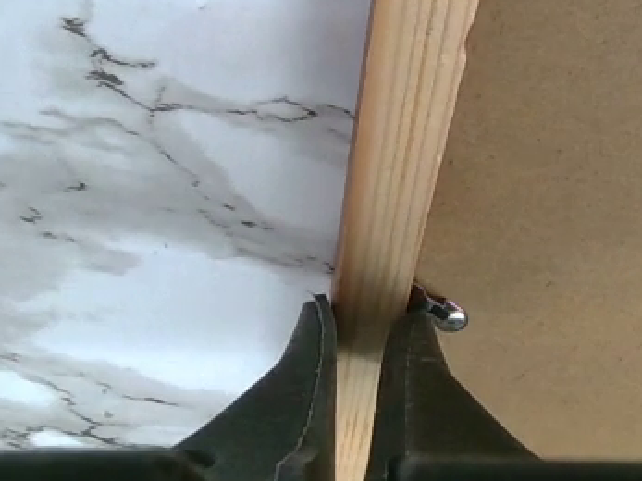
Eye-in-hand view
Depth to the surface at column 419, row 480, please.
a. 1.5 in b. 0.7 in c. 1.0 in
a. 1.5 in

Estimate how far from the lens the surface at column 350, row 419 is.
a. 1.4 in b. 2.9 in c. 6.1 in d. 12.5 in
c. 6.1 in

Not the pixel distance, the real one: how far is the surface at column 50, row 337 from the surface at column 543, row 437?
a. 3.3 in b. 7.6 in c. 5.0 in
c. 5.0 in

